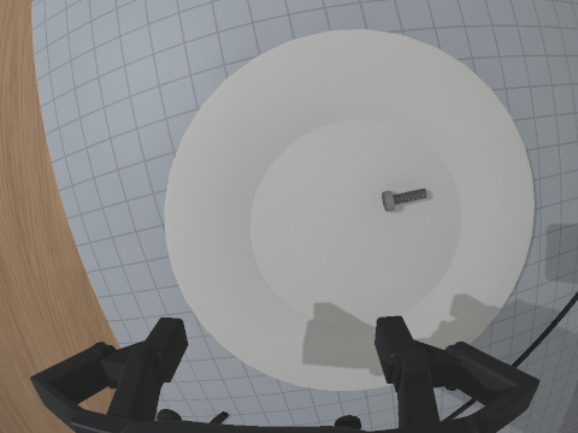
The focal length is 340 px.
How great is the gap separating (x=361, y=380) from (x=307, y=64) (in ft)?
0.651

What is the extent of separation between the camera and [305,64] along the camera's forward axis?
6.24 inches

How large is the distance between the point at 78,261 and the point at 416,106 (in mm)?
244

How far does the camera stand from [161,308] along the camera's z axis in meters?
0.215

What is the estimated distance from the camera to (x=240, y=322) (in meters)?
0.200

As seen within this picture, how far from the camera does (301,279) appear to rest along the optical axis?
0.200m

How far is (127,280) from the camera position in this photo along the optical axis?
0.212 meters

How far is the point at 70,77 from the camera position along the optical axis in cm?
17.7

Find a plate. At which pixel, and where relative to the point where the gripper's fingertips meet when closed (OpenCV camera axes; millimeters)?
(319, 219), offset (21, -40, 77)

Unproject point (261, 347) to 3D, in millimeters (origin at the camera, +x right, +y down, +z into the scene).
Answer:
(-18, 83, 203)

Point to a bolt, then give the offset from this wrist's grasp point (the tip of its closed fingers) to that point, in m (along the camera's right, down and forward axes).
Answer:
(401,197), offset (0.065, -0.052, 0.064)

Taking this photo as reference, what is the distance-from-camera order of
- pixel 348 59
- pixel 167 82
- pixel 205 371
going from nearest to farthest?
pixel 348 59
pixel 167 82
pixel 205 371

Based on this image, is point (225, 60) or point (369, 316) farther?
point (369, 316)

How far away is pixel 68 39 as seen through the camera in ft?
0.559

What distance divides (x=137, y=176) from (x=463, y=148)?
193mm

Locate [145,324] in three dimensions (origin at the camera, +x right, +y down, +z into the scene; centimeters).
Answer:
(-10.5, 7.7, 22.0)

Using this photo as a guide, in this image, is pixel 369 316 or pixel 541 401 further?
pixel 541 401

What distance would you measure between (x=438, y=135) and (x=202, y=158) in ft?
0.427

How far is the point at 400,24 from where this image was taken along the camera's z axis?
0.162 metres
